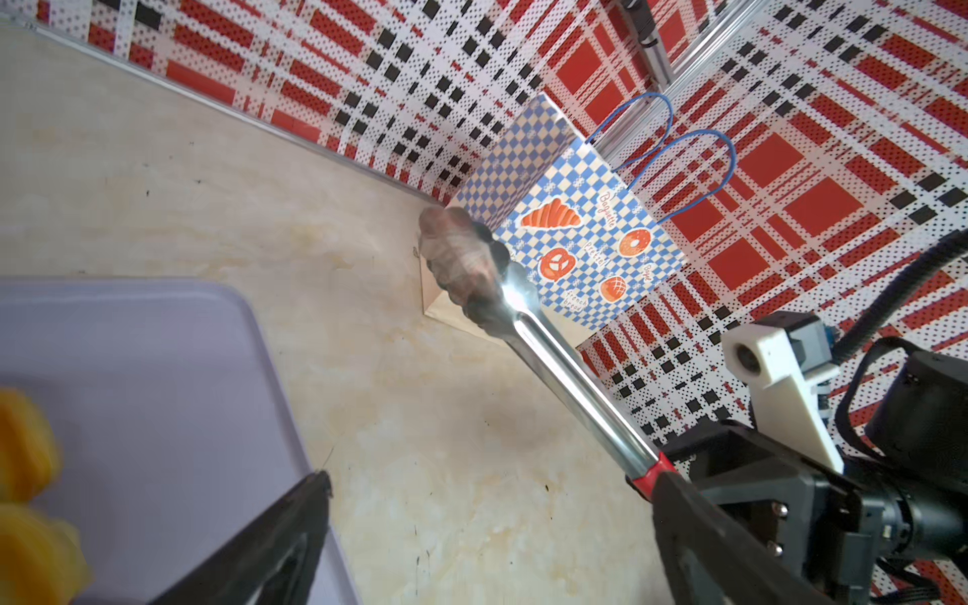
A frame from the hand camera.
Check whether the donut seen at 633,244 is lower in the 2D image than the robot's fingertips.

no

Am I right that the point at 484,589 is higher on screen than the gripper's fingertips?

no

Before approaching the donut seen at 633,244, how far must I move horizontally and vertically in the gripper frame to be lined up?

right: 7.7 inches; down: 2.2 inches

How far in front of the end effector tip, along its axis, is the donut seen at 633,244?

14.6 inches

